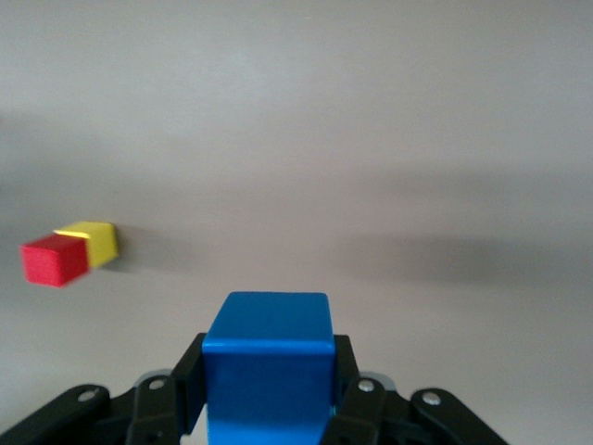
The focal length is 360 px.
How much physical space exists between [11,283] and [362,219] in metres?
0.556

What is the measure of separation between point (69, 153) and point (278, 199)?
29.3 cm

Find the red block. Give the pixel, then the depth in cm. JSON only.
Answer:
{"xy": [55, 260], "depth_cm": 41.0}

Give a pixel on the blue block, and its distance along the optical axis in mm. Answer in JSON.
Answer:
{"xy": [270, 362], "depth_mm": 131}

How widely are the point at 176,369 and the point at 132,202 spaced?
412 mm

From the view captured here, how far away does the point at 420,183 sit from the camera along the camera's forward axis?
0.414 m

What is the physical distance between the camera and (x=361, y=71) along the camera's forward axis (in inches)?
15.41

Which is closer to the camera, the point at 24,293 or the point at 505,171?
the point at 505,171

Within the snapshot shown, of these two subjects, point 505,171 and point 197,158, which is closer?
point 505,171

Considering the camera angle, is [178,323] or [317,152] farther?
[178,323]

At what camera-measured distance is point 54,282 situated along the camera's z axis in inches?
16.47

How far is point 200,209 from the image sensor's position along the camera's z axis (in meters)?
0.471

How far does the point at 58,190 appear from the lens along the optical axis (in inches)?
19.63

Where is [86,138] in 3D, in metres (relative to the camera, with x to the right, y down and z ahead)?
(-0.280, -0.113, 0.469)

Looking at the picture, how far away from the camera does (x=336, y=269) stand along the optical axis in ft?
1.522

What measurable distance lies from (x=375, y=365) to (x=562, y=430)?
0.260m

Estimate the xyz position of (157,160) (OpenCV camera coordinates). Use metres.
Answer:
(-0.183, -0.082, 0.462)

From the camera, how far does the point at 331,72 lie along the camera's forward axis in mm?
397

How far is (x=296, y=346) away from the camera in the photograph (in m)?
0.131
